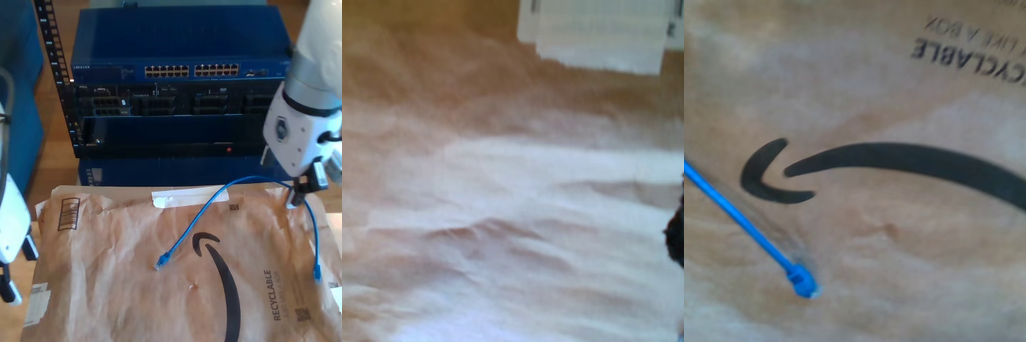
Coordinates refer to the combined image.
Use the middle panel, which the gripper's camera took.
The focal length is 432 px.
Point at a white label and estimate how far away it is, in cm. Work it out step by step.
Position in the image: (599, 31)
Opposite edges: (540, 29), (665, 37)
Span in the image = sqrt((665 - 540)^2 + (37 - 29)^2) = 125 px
Actual span ≈ 4.9 cm
Distance from the camera = focal length * actual span / span in the image = 432 * 4.9 / 125 = 16.9 cm
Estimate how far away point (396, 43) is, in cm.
20.1
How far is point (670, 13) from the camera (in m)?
0.16
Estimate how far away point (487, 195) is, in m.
0.25
